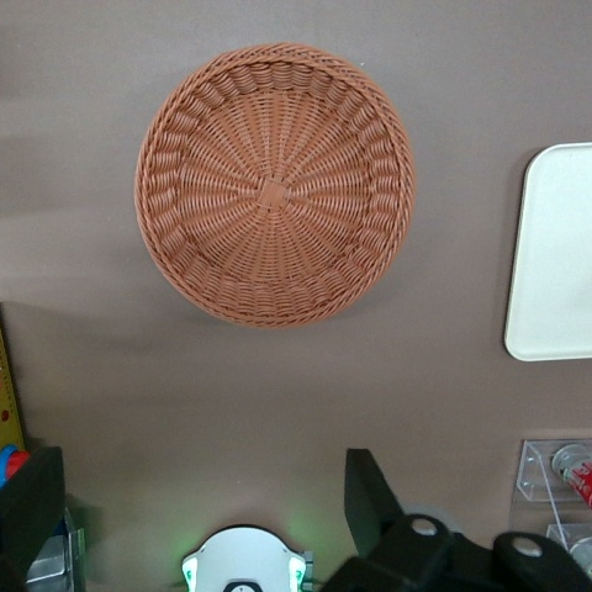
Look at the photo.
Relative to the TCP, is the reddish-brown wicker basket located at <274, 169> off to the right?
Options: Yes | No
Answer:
Yes
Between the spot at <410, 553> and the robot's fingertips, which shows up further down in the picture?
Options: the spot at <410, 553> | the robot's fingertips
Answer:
the spot at <410, 553>
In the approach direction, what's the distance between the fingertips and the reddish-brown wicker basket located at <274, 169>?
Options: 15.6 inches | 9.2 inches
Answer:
15.6 inches
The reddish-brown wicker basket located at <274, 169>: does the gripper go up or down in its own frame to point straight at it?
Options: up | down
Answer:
up
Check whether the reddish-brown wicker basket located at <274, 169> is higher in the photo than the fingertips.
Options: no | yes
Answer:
yes
